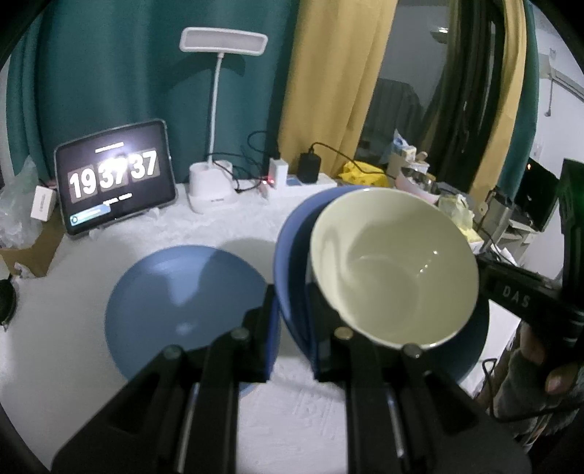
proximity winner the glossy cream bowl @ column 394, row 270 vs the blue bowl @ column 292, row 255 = the blue bowl
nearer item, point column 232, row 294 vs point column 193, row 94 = point column 232, row 294
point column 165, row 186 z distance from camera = 38.3 centimetres
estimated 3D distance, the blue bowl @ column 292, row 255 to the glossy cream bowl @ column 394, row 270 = 9.7 centimetres
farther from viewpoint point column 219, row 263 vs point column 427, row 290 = point column 219, row 263
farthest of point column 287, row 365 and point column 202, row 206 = point column 202, row 206
